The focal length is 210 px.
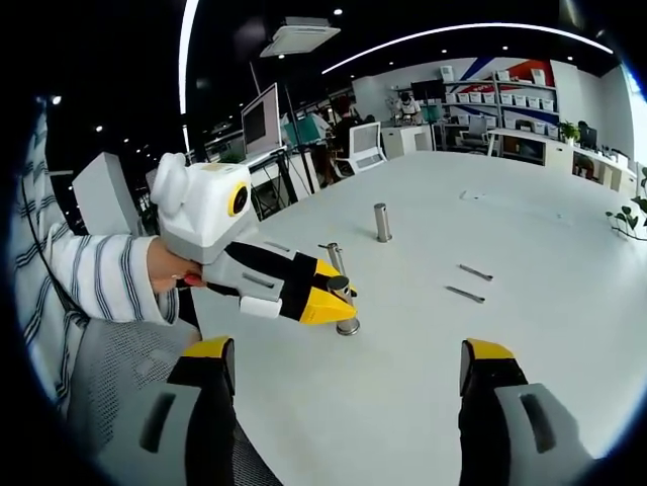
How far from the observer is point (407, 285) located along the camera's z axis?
0.858 ft

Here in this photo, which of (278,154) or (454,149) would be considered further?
(454,149)

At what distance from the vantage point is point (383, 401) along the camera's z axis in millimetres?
148

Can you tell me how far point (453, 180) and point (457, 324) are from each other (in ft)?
1.64

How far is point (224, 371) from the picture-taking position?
72 millimetres

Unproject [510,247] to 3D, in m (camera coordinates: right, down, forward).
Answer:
(0.272, -0.002, 0.256)

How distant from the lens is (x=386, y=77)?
4.24 meters

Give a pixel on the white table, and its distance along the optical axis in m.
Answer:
[389,354], 0.187 m

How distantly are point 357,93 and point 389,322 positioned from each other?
6.57 metres

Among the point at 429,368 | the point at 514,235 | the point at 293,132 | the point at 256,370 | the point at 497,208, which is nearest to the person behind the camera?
the point at 429,368

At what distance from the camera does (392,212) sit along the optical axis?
0.45 metres

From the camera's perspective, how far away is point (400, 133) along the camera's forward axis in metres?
2.89

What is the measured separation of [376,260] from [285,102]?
2033 millimetres

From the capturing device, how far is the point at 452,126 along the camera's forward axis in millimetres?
3807

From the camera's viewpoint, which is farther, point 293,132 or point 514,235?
point 293,132

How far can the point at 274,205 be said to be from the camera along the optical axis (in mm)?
2640

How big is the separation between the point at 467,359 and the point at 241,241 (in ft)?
0.64

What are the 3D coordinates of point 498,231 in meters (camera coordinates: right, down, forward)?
(0.283, -0.030, 0.296)
